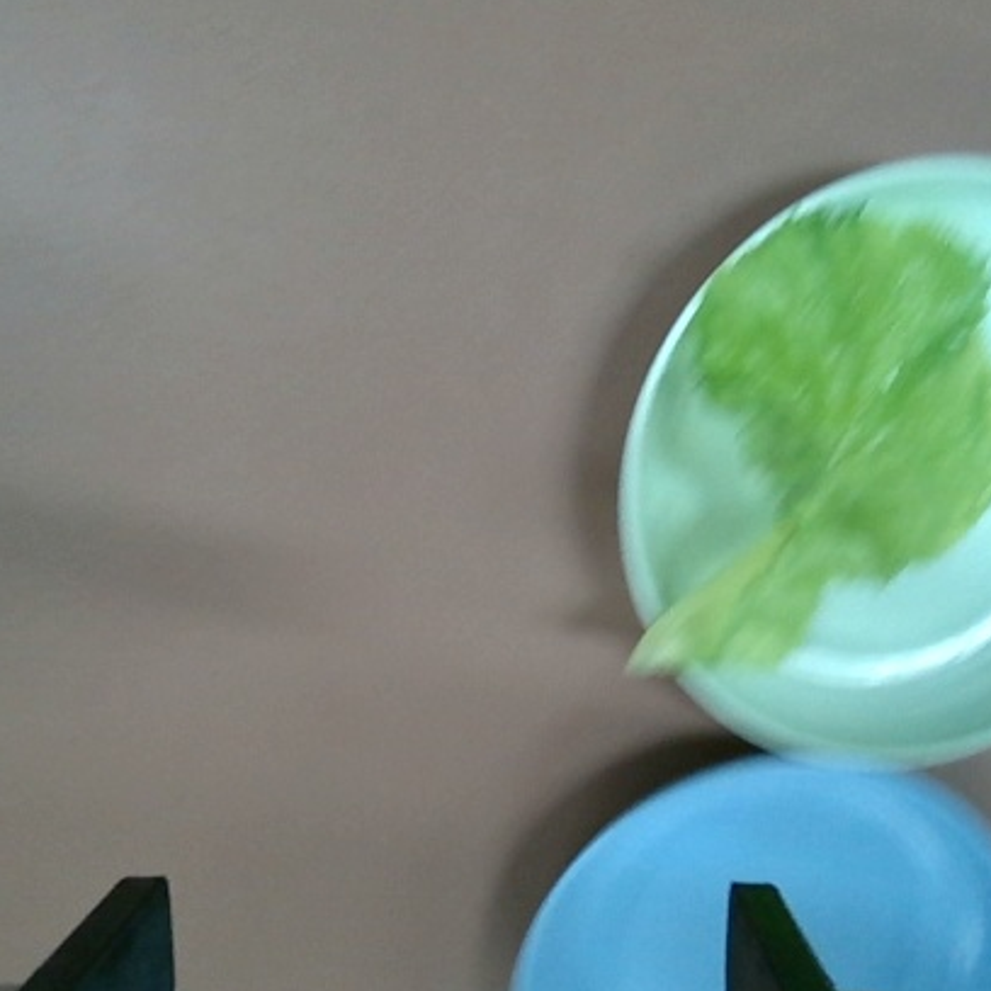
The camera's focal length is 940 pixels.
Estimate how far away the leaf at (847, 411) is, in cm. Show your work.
Actual size ≈ 13.4 cm
Endpoints: (810, 626), (881, 219)
Size in pixels = sqrt((881 - 810)^2 + (626 - 219)^2) = 413 px
Depth = focal length * actual size / size in pixels = 940 * 13.4 / 413 = 30.5 cm
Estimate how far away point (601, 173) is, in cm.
30.1
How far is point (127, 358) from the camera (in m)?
0.30
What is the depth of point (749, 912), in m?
0.14
